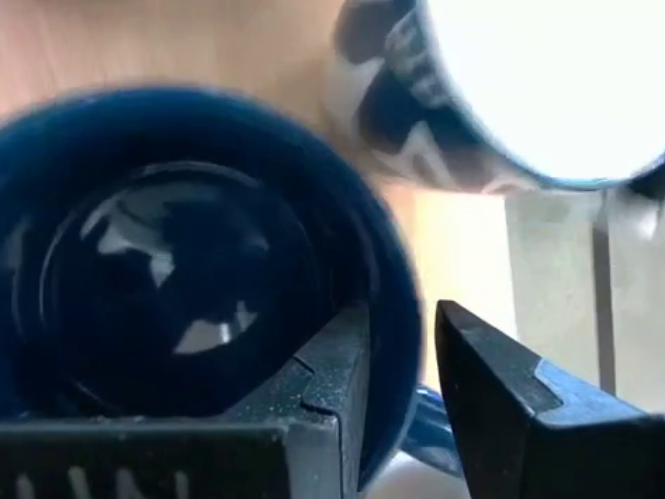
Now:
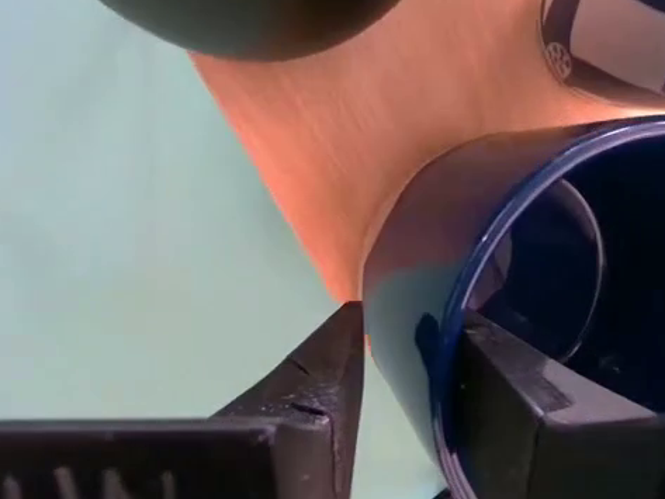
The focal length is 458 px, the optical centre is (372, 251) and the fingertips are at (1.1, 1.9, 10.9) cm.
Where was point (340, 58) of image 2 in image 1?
[110, 25]
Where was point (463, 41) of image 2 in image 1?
[241, 62]
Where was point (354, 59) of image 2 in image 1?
[125, 33]
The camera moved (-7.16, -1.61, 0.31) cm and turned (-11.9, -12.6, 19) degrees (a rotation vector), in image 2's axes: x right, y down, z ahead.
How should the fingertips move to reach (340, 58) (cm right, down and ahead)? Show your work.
Match in image 1: (110, 25)
Lens distortion: small
With the camera's turn undone = (110, 25) rotated by (11.9, 12.6, -19) degrees = (138, 15)
Disparity in x = 138 − 340 = -202 px
Pixels from centre = 138 − 372 = -234 px
Depth = (focal length × move right − pixels from centre × move ahead) ÷ disparity = (458 × (-7.16) − (-234) × 0.31) ÷ (-202) = (-3279.28 − (-72.54)) ÷ (-202) = -3206.74 ÷ (-202) = 15.9 cm
Right of the camera = (x − centre x) × depth ÷ focal length = (340 − 372) × 15.9 ÷ 458 = -1.1 cm
Down from the camera = (y − centre y) × depth ÷ focal length = (58 − 251) × 15.9 ÷ 458 = -6.7 cm
From the fingertips = (right, down, depth) − fingertips = (-1.1, -6.7, 15.9) − (1.1, 1.9, 10.9) = (-2.2, -8.6, 5.0) cm
Between the fingers? no
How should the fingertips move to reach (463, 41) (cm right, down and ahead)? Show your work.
Match in image 1: (241, 62)
Lens distortion: small
With the camera's turn undone = (241, 62) rotated by (11.9, 12.6, -19) degrees = (264, -4)
Disparity in x = 264 − 463 = -199 px
Pixels from centre = 264 − 372 = -108 px
Depth = (focal length × move right − pixels from centre × move ahead) ÷ disparity = (458 × (-7.16) − (-108) × 0.31) ÷ (-199) = (-3279.28 − (-33.48)) ÷ (-199) = -3245.8 ÷ (-199) = 16.3 cm
Right of the camera = (x − centre x) × depth ÷ focal length = (463 − 372) × 16.3 ÷ 458 = 3.2 cm
Down from the camera = (y − centre y) × depth ÷ focal length = (41 − 251) × 16.3 ÷ 458 = -7.5 cm
From the fingertips = (right, down, depth) − fingertips = (3.2, -7.5, 16.3) − (1.1, 1.9, 10.9) = (2.1, -9.4, 5.4) cm
Between the fingers? no
